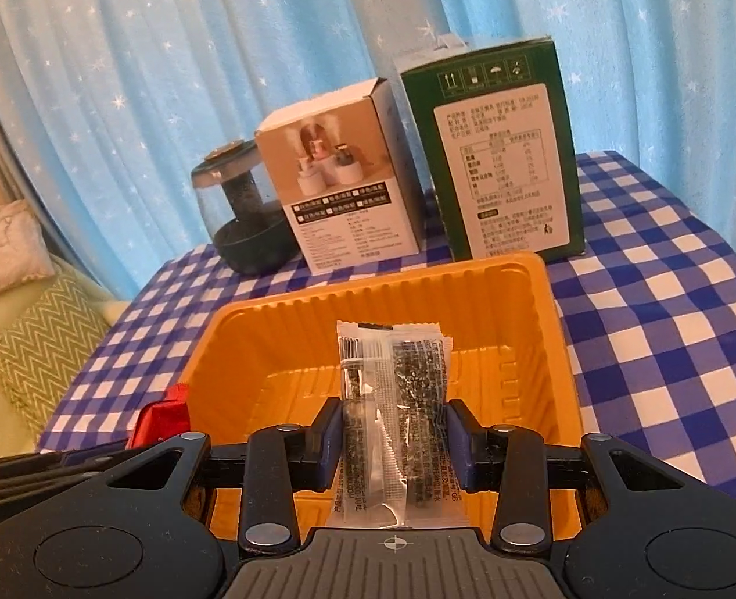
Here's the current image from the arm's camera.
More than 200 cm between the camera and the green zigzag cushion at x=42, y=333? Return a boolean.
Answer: False
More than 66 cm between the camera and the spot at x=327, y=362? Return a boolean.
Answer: False
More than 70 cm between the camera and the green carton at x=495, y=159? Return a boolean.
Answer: False
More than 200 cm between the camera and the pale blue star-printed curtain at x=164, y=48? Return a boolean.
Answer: False
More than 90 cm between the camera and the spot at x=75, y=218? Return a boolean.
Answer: True
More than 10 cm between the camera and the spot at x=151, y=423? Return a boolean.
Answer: True
